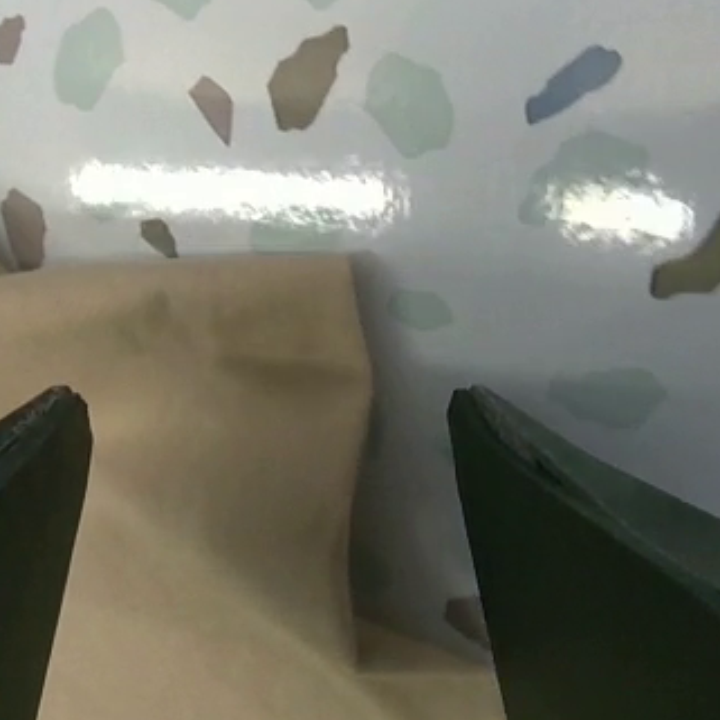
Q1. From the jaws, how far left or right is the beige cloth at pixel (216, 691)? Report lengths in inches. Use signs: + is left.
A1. 0.4

